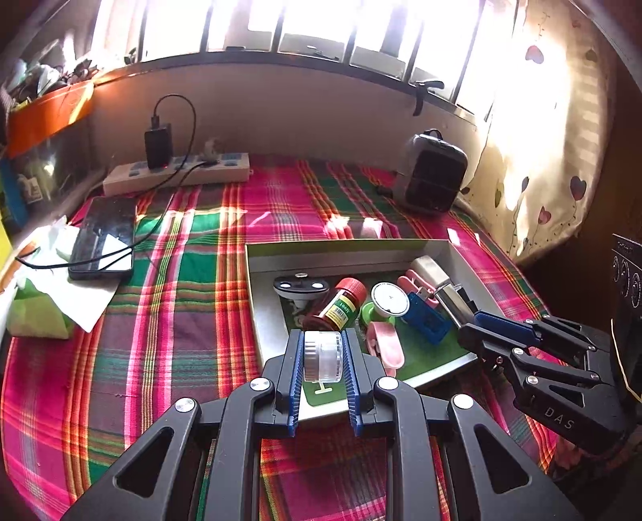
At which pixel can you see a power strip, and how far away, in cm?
(222, 174), 33.6 cm

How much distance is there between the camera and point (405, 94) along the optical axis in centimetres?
40.5

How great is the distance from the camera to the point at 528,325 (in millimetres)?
130

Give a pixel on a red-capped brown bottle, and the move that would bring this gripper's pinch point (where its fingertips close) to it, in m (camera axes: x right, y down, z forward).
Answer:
(335, 306), offset (0.011, -0.010, 0.048)

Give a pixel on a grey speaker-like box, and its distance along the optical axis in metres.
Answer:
(433, 176), 0.347 metres

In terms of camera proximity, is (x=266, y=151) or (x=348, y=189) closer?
(x=348, y=189)

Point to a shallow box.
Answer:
[321,249]

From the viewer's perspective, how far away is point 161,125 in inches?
11.03

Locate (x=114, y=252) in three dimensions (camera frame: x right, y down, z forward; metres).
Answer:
(-0.205, -0.020, 0.183)

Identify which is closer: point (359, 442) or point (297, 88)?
point (359, 442)

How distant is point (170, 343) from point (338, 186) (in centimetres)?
35.2

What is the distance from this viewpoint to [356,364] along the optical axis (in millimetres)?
90

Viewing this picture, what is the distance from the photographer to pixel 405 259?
275 millimetres

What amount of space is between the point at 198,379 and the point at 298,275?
0.127m

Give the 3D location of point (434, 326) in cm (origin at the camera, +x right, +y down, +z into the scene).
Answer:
(10.3, 4.9, 20.2)

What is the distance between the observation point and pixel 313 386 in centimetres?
16.2

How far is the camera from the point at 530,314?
0.902 feet

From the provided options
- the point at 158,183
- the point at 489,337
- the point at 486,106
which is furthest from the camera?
the point at 486,106

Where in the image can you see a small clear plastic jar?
(322, 356)

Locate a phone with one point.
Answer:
(104, 240)

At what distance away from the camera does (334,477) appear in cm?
11.9

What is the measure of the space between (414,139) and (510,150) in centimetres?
35.4

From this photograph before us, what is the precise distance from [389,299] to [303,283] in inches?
2.80
